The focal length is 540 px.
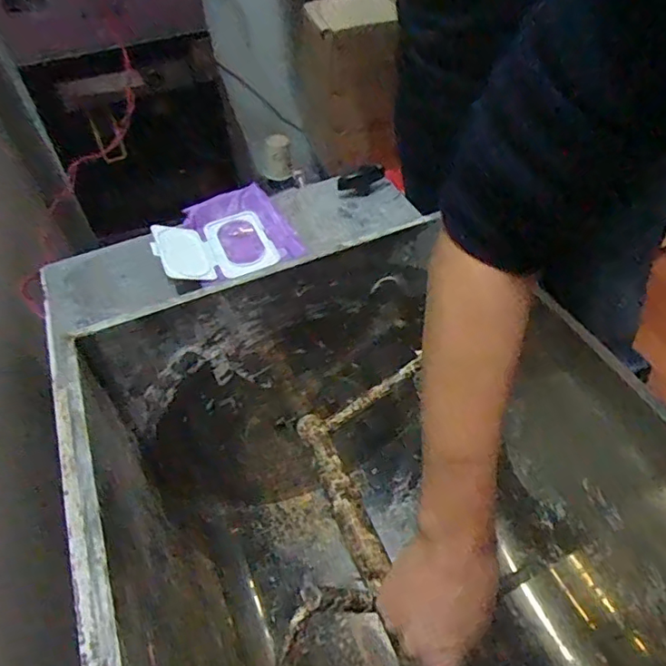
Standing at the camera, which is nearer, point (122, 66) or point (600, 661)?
point (600, 661)

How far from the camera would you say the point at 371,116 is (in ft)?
4.03

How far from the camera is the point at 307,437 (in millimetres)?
637

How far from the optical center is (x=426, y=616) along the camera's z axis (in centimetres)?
38.6

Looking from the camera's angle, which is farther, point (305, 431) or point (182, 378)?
point (305, 431)

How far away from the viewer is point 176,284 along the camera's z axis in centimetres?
52.1

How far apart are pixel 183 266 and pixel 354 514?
1.014ft

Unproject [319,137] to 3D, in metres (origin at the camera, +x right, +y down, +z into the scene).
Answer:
(-0.029, -0.435, 1.205)

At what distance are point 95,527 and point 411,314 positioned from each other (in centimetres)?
38.9

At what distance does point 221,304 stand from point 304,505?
0.41 meters

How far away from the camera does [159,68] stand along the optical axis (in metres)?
0.90

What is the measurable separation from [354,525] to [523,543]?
19.3 cm

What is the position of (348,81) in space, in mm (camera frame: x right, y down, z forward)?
(33, -522, 1122)

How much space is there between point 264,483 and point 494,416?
0.43 metres

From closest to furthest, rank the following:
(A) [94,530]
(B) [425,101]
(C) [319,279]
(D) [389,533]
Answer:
(A) [94,530]
(C) [319,279]
(B) [425,101]
(D) [389,533]

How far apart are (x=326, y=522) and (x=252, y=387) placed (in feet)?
0.94

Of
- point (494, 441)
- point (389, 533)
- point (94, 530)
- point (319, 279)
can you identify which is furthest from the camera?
point (389, 533)

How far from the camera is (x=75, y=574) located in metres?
0.37

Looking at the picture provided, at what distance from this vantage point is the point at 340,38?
1.00m

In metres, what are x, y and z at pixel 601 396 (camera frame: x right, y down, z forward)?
(0.248, 0.059, 0.500)

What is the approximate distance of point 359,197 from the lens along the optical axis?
62.8 cm

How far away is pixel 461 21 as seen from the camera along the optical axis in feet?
1.82

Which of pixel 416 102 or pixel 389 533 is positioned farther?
pixel 389 533
